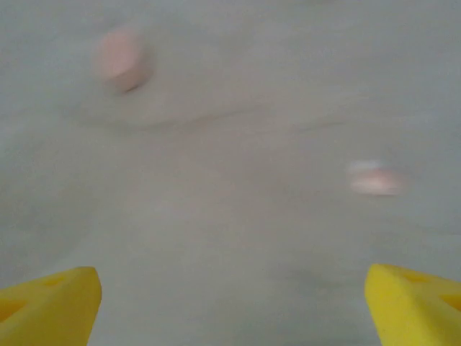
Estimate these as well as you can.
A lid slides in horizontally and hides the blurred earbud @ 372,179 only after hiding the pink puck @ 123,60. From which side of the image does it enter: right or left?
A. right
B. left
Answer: B
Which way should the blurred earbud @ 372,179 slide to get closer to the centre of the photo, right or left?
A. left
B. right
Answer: A
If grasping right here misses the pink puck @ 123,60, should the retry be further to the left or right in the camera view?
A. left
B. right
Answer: A
